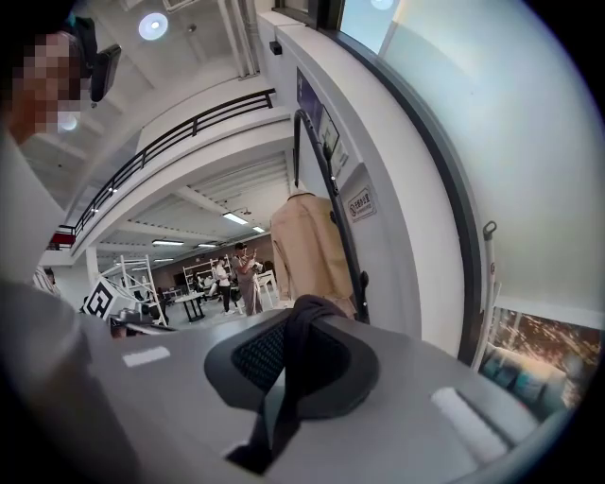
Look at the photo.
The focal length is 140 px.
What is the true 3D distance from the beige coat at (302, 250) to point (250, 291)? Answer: 209 cm
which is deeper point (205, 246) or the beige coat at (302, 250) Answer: point (205, 246)
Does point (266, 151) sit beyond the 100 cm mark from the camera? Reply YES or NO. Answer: YES
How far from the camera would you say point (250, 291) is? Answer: 253 cm
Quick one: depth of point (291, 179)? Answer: 318 cm
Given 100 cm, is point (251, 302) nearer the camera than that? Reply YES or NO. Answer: NO
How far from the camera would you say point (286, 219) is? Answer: 97 cm
